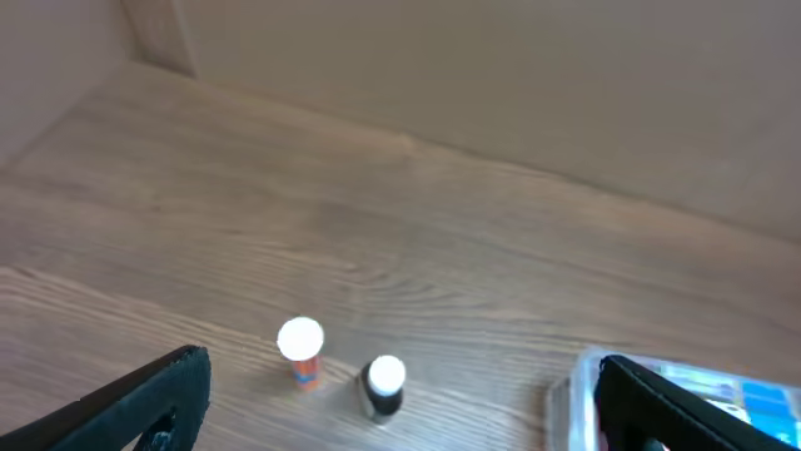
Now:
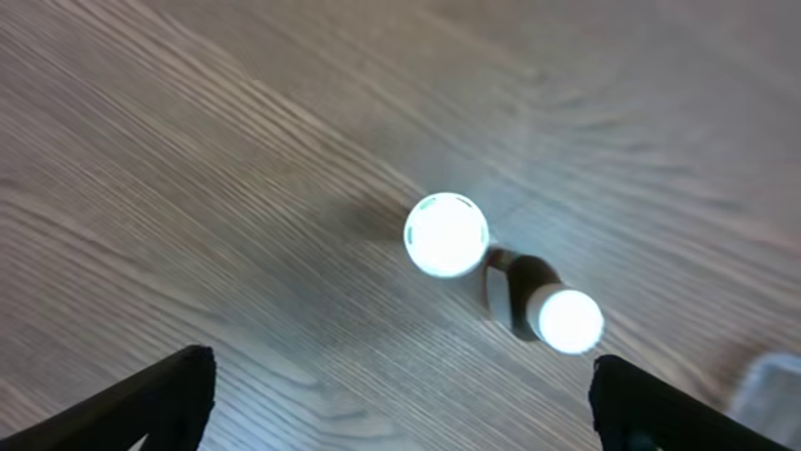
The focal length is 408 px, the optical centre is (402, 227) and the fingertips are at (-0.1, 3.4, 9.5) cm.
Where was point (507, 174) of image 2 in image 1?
[353, 326]
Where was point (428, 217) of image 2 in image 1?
[288, 330]
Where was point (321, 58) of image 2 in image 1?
[220, 291]
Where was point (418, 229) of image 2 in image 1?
[282, 338]
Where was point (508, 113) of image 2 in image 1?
[345, 291]
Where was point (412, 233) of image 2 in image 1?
[279, 341]
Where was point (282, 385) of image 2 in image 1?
out of view
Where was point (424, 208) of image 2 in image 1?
[287, 327]
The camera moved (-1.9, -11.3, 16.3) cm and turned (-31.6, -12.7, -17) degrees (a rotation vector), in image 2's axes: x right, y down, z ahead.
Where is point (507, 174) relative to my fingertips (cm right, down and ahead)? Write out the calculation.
Same point in image 1: (353, 326)
Lens distortion: small
Corrected for the turn = (353, 326) rotated by (31.6, 12.7, 17) degrees = (452, 92)
Disparity in y = 92 - 174 = -82 px
Pixels from centre = 92 - 227 = -135 px
Depth = (focal length × move down - pixels from centre × move ahead) / disparity = (408 × (-11.3) - (-135) × 16.3) / (-82) = (-4610.4 - (-2200.5)) / (-82) = -2409.9 / (-82) = 29.4 cm
Right of the camera = (x - centre x) × depth / focal length = (507 - 402) × 29.4 / 408 = 7.6 cm
Down from the camera = (y - centre y) × depth / focal length = (174 - 227) × 29.4 / 408 = -3.8 cm
Offset = (right, down, depth) - fingertips = (7.6, -3.8, 29.4) - (-0.1, 3.4, 9.5) = (7.7, -7.2, 19.9) cm
Between the fingers? no
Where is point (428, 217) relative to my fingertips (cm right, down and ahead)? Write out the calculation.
Same point in image 1: (288, 330)
Lens distortion: small
Corrected for the turn = (288, 330) rotated by (31.6, 12.7, 17) degrees = (389, 77)
Disparity in y = 77 - 217 = -140 px
Pixels from centre = 77 - 227 = -150 px
Depth = (focal length × move down - pixels from centre × move ahead) / disparity = (408 × (-11.3) - (-150) × 16.3) / (-140) = (-4610.4 - (-2445)) / (-140) = -2165.4 / (-140) = 15.5 cm
Right of the camera = (x - centre x) × depth / focal length = (428 - 402) × 15.5 / 408 = 1.0 cm
Down from the camera = (y - centre y) × depth / focal length = (217 - 227) × 15.5 / 408 = -0.4 cm
Offset = (right, down, depth) - fingertips = (1.0, -0.4, 15.5) - (-0.1, 3.4, 9.5) = (1.1, -3.8, 6.0) cm
Between the fingers? no
